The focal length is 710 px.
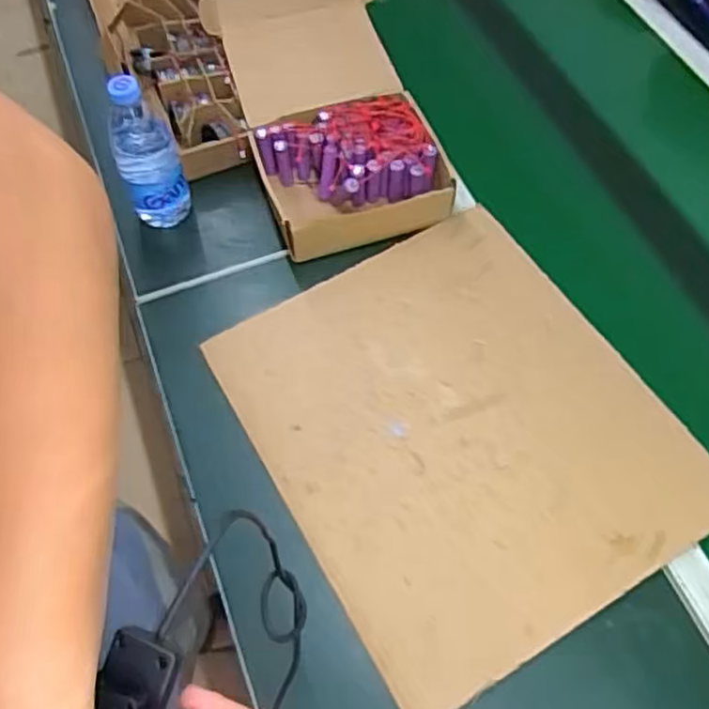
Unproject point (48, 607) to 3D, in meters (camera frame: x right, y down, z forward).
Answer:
(-0.115, 0.095, 0.265)

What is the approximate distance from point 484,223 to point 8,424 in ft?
2.335

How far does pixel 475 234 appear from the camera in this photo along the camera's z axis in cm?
87.7

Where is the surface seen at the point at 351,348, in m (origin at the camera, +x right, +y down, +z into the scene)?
(-0.003, -0.006, 0.800)

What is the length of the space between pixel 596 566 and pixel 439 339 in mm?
288

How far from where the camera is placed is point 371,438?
0.746 metres

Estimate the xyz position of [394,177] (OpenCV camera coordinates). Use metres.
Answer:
(0.049, -0.214, 0.859)

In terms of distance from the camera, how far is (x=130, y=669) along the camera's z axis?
32.1 centimetres

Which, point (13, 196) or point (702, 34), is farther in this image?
point (702, 34)

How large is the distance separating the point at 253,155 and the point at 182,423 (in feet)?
1.173

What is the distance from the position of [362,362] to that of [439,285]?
0.472ft

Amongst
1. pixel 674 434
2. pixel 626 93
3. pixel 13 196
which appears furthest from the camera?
pixel 626 93

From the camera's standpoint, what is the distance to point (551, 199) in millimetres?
1471

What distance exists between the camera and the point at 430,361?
0.790 metres

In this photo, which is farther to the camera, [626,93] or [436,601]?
[626,93]

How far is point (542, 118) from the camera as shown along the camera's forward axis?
140.8 centimetres

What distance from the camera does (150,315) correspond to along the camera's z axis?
32.87 inches

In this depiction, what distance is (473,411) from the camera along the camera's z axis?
757 millimetres

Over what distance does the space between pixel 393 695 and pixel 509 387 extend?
1.079 feet

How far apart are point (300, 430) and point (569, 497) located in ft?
0.918

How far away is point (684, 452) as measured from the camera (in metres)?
0.727

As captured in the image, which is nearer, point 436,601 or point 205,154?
point 436,601

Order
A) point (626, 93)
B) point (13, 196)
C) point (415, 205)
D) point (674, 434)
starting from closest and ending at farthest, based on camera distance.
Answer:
point (13, 196) < point (674, 434) < point (415, 205) < point (626, 93)
